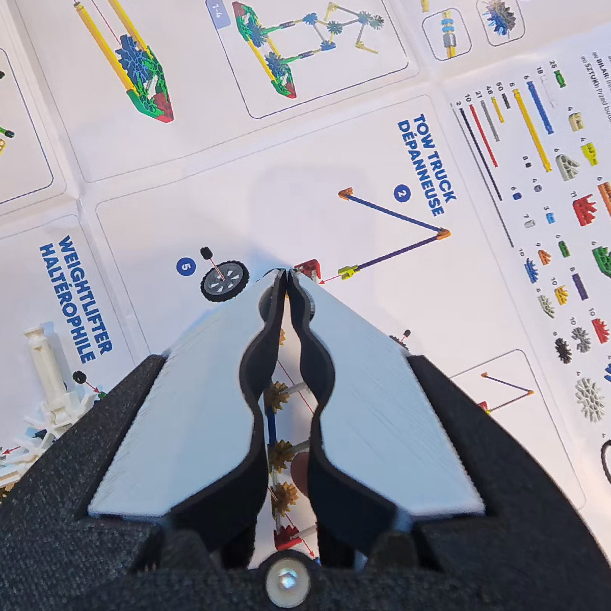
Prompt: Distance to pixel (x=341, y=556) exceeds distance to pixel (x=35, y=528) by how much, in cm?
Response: 8.6 cm

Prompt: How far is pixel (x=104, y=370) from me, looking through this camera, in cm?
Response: 14.2 cm

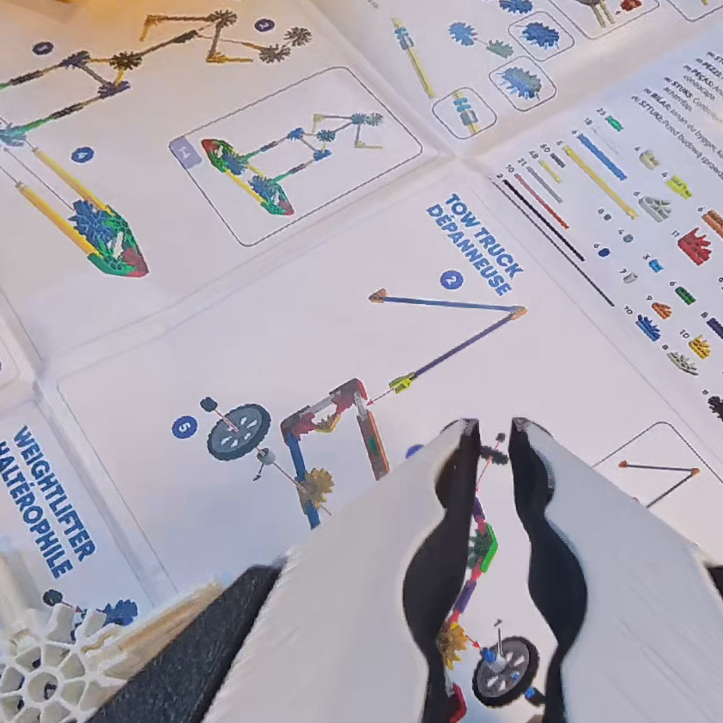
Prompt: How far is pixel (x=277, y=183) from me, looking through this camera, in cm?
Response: 24.9 cm

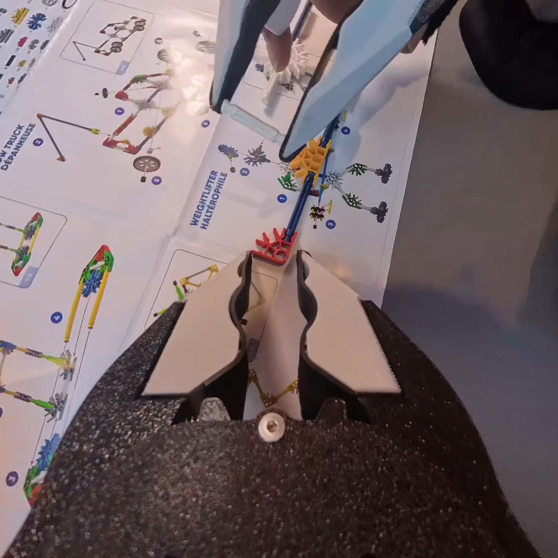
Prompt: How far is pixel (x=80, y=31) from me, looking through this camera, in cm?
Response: 18.6 cm

